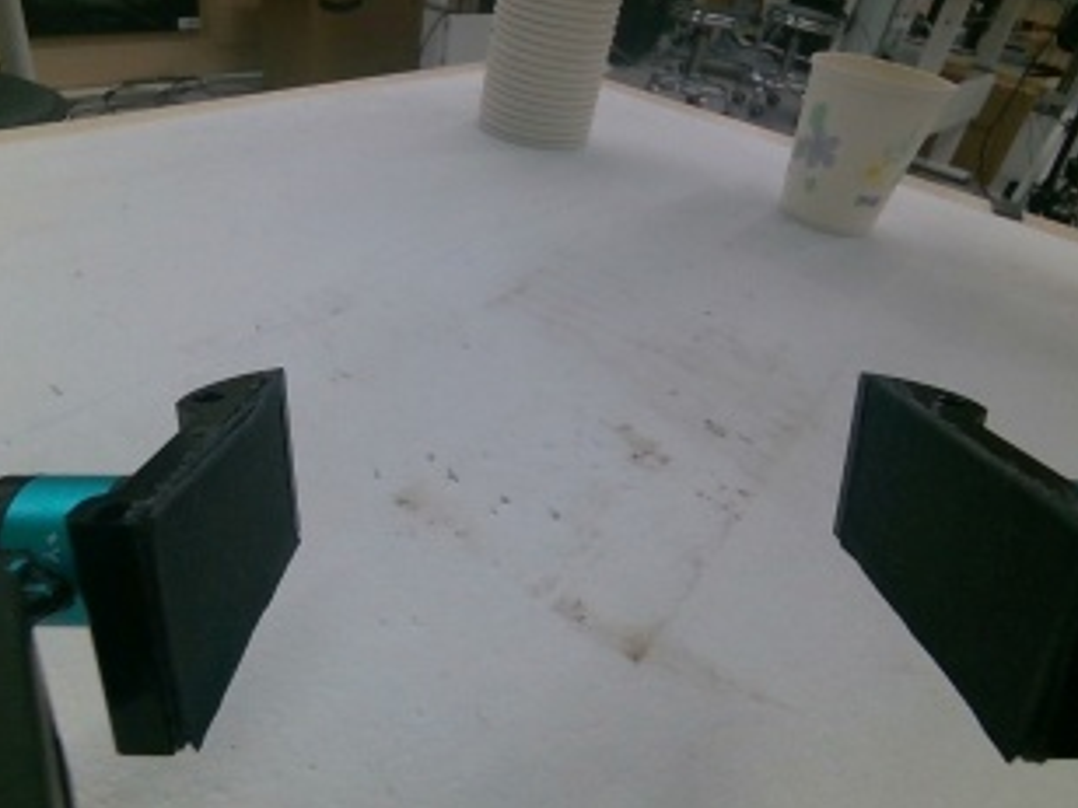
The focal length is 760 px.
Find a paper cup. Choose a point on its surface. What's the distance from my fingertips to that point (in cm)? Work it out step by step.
Where the fingertips would meet: at (565, 459), depth ≈ 11.4 cm
Paper cup: at (873, 103), depth ≈ 37.3 cm
Forward = object depth − fingertip depth = 37.3 − 11.4 = 25.9 cm
Right of the fingertips ≈ 17.4 cm
Down from the fingertips ≈ -15.9 cm
Total distance = √(forward² + right² + down²) = √(25.9² + 17.4² + (-15.9)²) = 35.0 cm
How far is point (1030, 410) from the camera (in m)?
0.293
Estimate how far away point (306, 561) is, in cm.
18.0
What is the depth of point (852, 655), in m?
0.181
